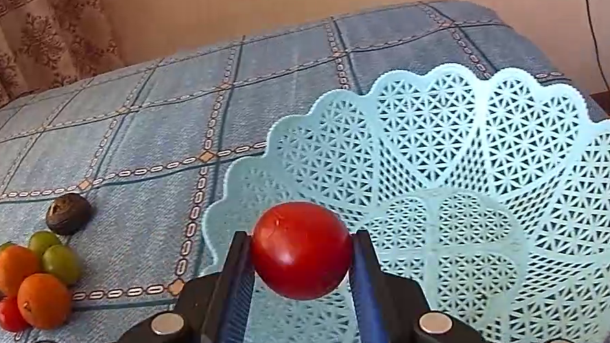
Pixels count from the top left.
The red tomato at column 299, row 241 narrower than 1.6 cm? Nope.
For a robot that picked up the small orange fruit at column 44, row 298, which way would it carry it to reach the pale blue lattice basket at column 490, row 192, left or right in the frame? right
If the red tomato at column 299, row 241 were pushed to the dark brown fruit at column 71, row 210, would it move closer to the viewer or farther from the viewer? farther
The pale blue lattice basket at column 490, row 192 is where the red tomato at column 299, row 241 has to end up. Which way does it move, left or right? right
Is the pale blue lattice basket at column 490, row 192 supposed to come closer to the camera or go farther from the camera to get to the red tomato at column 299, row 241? closer
